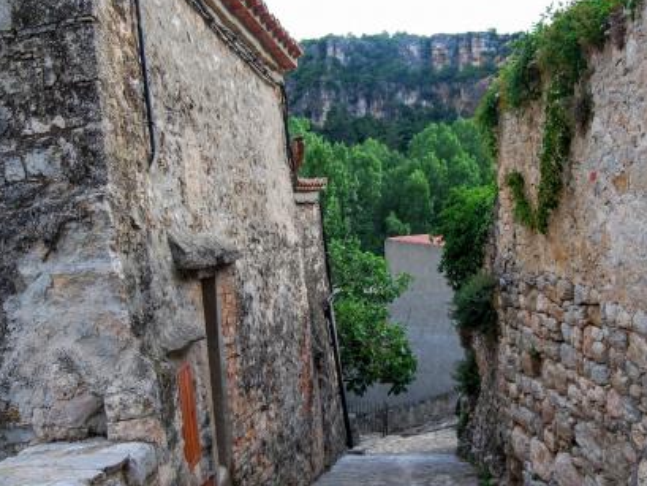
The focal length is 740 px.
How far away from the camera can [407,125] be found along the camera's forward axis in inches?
2434

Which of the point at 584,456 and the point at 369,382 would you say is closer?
the point at 584,456

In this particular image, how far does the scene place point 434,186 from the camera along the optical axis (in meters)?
37.6

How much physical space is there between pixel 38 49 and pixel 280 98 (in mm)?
5306

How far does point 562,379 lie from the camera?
17.1 ft

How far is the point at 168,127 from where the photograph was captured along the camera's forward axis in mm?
4732

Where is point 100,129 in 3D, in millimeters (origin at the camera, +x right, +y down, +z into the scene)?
(-1047, -536, 3557)

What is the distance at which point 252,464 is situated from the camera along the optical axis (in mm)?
5949

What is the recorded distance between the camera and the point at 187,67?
17.4ft

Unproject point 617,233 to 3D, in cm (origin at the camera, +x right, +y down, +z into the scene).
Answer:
(170, -6, 417)

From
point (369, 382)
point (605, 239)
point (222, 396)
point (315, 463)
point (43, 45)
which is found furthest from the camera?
point (369, 382)

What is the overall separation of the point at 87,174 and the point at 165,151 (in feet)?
3.57

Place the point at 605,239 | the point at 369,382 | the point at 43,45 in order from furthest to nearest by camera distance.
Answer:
the point at 369,382
the point at 605,239
the point at 43,45

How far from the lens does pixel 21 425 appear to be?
3.50 metres

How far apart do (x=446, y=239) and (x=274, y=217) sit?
2798 mm

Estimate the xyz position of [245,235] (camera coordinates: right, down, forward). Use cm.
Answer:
(-67, -7, 652)

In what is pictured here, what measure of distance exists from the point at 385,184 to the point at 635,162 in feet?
110

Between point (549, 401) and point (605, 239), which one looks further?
point (549, 401)

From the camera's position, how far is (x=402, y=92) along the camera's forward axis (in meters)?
68.9

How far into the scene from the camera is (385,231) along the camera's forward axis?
118 ft

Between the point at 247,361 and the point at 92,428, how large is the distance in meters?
2.73

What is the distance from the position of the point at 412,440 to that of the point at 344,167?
18575mm

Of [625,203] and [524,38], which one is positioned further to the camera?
[524,38]
